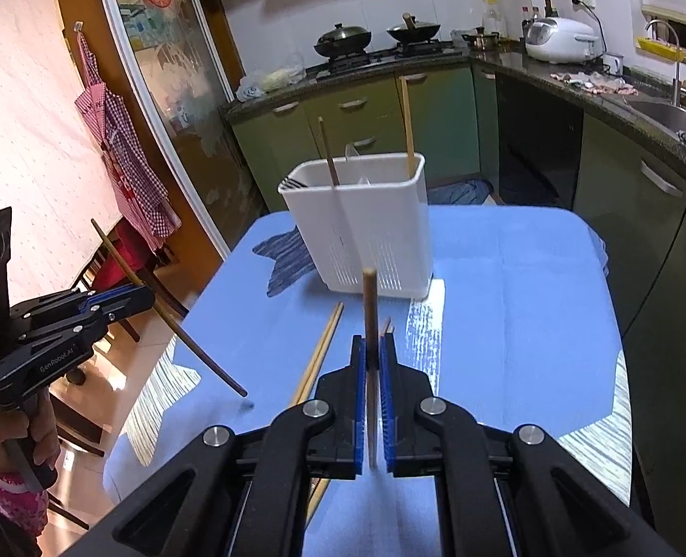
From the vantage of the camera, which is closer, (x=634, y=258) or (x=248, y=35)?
(x=634, y=258)

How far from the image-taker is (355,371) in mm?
101

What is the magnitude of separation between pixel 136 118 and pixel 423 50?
1.423m

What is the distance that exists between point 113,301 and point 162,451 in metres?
0.242

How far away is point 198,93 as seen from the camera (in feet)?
3.981

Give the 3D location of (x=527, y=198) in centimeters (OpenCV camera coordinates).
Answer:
(77.0, -33.5, 113.6)

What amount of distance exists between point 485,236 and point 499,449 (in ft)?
1.278

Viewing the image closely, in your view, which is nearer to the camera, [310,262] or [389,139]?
[310,262]

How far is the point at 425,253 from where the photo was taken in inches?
12.73

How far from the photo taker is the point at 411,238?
297 mm

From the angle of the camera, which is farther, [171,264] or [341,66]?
[171,264]

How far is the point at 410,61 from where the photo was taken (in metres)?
1.241

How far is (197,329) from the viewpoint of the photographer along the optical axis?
441 mm

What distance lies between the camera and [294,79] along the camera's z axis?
1514mm

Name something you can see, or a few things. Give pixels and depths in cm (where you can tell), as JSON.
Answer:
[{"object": "lighter wooden chopstick", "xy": [369, 305]}, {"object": "white slotted utensil holder", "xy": [364, 226], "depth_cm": 30.7}, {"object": "blue-clothed table", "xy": [524, 301], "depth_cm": 31.7}]

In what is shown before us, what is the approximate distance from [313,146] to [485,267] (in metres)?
1.426

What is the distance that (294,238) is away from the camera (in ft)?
1.739

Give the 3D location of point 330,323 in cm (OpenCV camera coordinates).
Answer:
(-1.5, 5.4, 37.7)
